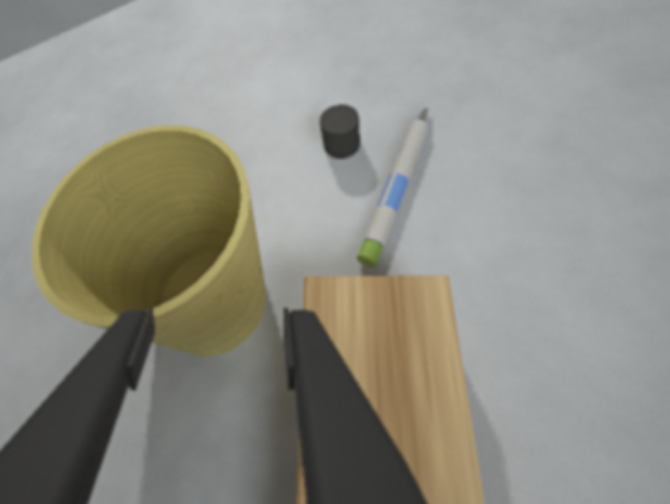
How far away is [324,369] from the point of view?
0.089 meters

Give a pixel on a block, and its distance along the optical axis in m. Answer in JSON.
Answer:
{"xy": [417, 410], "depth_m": 0.166}

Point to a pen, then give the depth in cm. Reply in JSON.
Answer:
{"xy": [393, 191], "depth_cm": 24.5}

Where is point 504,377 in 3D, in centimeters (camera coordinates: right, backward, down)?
(6.8, -21.3, 5.1)

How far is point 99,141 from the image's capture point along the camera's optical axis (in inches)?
11.58

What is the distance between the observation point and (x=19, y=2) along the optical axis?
0.471 m

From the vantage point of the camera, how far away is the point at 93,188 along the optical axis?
174 mm

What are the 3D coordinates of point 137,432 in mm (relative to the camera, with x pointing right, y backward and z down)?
(-95, -208, 85)

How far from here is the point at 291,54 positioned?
0.318 m

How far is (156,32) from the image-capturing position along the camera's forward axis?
1.140 ft

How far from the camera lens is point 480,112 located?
0.278 metres

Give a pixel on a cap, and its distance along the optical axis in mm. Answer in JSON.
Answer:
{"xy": [341, 130], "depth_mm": 250}

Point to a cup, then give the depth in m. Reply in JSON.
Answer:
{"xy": [156, 239], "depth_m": 0.217}

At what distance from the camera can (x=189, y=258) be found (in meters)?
0.242
